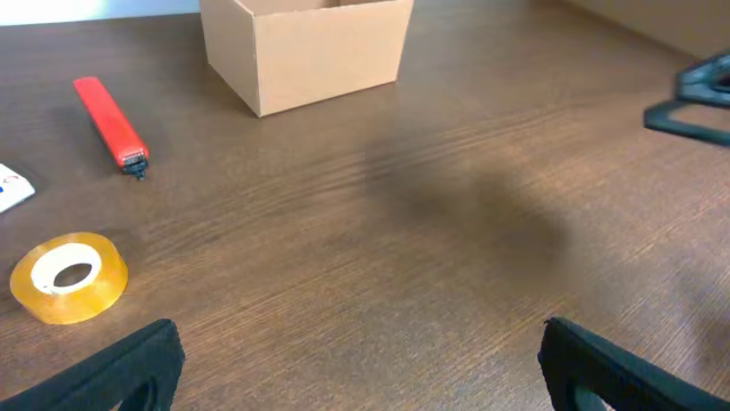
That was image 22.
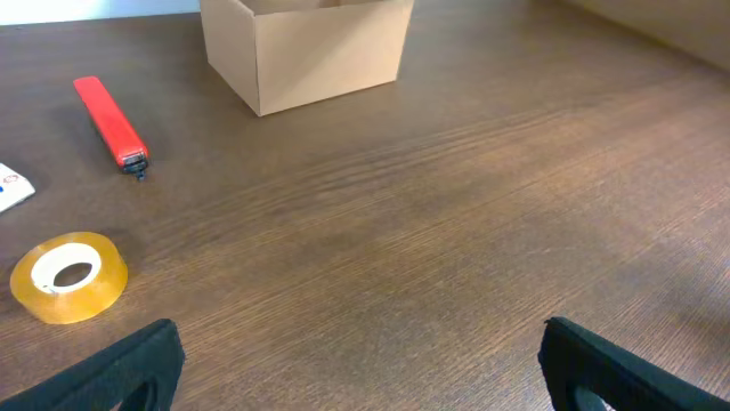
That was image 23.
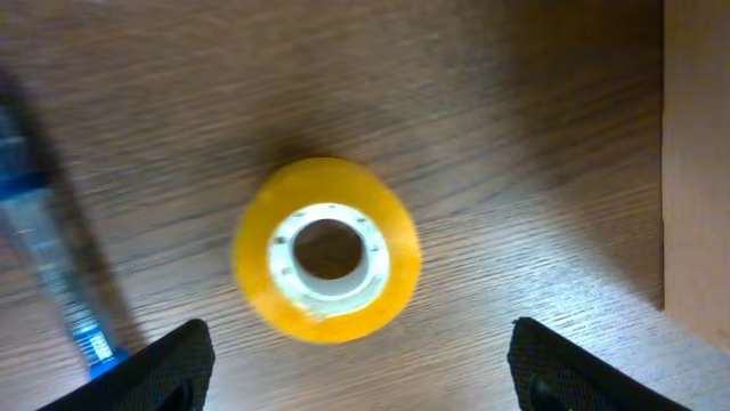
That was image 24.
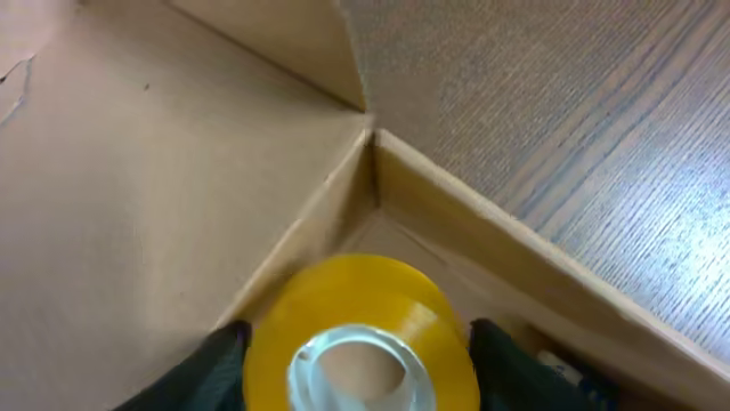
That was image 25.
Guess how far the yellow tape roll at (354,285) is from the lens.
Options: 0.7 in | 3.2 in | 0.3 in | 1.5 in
3.2 in
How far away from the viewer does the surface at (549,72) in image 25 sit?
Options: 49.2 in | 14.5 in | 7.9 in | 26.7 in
7.9 in
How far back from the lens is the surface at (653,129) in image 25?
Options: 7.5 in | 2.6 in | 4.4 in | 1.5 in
7.5 in
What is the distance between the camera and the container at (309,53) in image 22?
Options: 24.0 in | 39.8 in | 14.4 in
14.4 in
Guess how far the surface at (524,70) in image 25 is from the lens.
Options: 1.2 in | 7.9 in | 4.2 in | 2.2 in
7.9 in
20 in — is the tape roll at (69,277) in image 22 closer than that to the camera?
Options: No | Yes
Yes
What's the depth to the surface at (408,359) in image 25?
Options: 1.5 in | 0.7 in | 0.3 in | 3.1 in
3.1 in
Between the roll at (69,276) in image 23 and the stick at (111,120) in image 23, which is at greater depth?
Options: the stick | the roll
the stick
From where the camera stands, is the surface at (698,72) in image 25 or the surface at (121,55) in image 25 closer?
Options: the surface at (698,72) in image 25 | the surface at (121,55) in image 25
the surface at (121,55) in image 25
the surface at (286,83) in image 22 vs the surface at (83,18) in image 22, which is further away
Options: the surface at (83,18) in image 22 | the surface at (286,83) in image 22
the surface at (83,18) in image 22
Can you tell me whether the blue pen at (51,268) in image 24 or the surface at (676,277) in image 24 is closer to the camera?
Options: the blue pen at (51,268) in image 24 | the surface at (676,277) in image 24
the blue pen at (51,268) in image 24
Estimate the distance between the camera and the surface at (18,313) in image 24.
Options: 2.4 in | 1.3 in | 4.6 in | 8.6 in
4.6 in
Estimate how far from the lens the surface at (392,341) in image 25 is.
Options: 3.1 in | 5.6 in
3.1 in
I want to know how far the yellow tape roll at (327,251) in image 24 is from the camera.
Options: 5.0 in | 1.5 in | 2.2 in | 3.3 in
5.0 in
